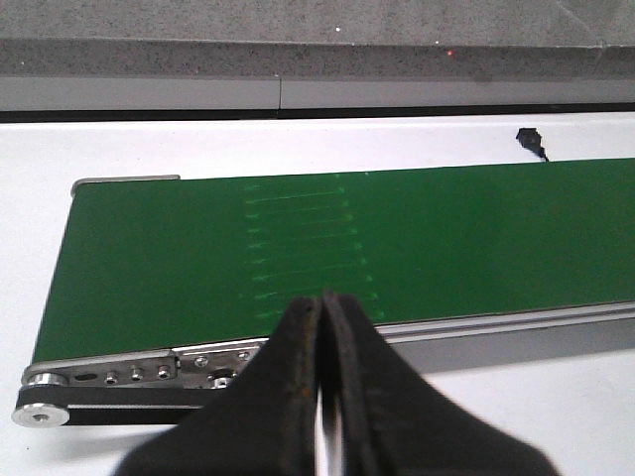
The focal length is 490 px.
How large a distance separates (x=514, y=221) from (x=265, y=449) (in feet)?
1.20

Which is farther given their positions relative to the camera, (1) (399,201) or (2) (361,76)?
(2) (361,76)

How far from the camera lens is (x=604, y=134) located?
61.3 centimetres

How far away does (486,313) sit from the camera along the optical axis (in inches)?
12.65

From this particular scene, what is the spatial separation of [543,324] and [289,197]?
0.20m

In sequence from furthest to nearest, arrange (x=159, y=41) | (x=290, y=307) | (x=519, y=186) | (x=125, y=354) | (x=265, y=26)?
(x=265, y=26)
(x=159, y=41)
(x=519, y=186)
(x=125, y=354)
(x=290, y=307)

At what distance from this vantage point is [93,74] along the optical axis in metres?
0.51

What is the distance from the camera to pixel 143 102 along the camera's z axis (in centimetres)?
54.5

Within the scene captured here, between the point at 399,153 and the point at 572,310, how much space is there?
270mm

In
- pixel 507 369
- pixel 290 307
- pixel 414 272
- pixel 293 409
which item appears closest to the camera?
pixel 293 409

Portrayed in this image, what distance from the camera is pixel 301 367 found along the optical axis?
8.2 cm

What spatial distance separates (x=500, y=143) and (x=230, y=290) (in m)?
0.40

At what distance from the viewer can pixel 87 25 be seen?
49.6 cm

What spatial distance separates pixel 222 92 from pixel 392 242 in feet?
0.97

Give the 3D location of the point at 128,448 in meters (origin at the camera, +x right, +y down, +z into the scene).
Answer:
(-0.119, 0.146, 0.307)

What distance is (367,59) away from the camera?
1.758 feet

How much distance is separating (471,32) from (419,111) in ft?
0.35

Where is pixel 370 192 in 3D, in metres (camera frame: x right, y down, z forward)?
(0.043, -0.019, 0.395)

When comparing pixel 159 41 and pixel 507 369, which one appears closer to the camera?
pixel 507 369

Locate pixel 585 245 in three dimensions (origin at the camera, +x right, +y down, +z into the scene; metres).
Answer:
(0.203, 0.022, 0.373)

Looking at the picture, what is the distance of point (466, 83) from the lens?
0.59 metres

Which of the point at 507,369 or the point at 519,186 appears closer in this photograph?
the point at 507,369

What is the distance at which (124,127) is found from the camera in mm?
542
